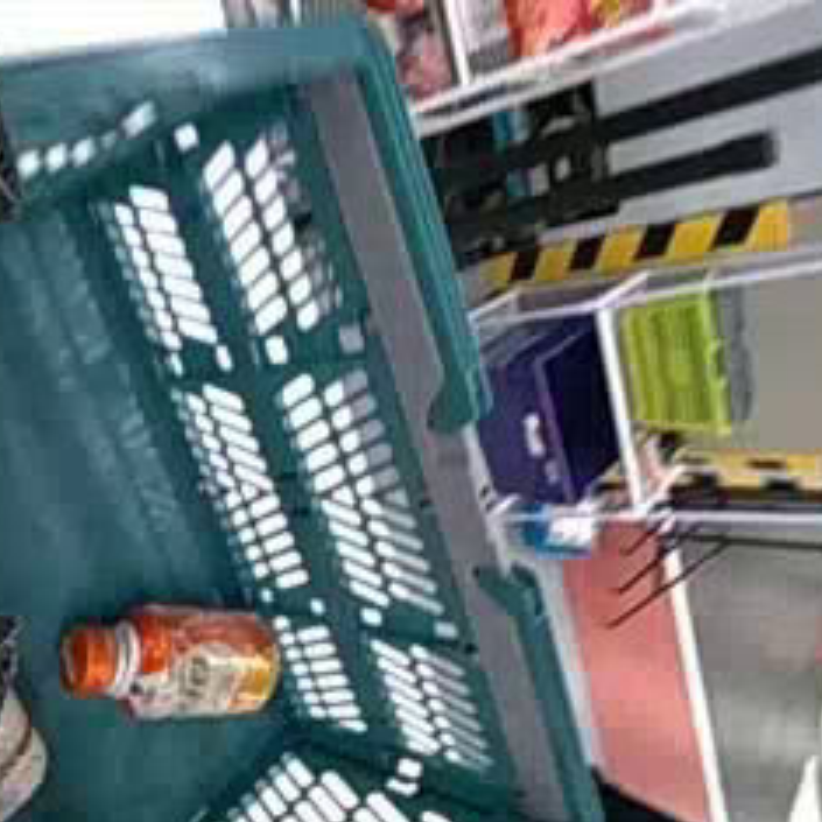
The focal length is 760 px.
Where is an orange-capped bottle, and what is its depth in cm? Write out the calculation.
Location: (183, 659)
Opposite edges: (64, 662), (278, 662)
Size in the image = 278 - 64 = 214 px
Physical size ≈ 13.2 cm
Distance from the camera = focal length × physical size / size in the image = 760 × 13.2 / 214 = 46.9 cm
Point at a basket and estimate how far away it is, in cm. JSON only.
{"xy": [117, 404], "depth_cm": 48.3}
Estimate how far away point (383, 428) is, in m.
0.38
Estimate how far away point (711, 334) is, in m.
1.65
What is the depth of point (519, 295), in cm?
218.3
